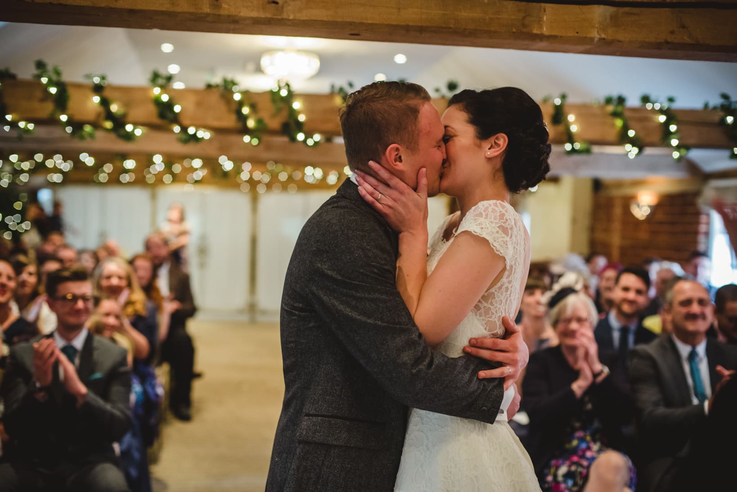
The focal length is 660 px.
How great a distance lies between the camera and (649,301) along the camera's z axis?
6160mm

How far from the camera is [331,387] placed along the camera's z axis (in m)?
1.44

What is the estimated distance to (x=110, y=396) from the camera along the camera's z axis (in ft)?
10.2

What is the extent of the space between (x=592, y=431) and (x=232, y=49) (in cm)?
493

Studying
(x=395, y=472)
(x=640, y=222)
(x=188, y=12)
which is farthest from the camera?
(x=640, y=222)

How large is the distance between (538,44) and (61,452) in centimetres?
264

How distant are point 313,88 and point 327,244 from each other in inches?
302

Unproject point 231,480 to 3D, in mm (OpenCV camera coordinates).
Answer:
(-921, 1573, 4414)

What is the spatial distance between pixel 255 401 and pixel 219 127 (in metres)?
2.86

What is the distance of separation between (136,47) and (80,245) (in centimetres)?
786

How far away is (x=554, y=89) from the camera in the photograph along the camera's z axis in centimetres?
727

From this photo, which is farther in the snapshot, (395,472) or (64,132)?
(64,132)

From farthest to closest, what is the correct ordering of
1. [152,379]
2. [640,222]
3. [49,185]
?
[49,185]
[640,222]
[152,379]

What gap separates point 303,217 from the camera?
43.6ft

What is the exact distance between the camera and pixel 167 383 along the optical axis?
19.3ft

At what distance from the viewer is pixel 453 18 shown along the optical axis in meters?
1.91

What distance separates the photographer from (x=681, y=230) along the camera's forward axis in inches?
360

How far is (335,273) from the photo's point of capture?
139 centimetres

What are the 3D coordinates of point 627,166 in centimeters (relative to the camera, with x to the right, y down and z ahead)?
(346, -106, 880)

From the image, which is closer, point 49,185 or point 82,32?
point 82,32

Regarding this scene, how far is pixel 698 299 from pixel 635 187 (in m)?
7.26

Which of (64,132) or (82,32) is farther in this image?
(64,132)

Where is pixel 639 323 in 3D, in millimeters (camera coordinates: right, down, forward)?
(1901, 546, 4621)
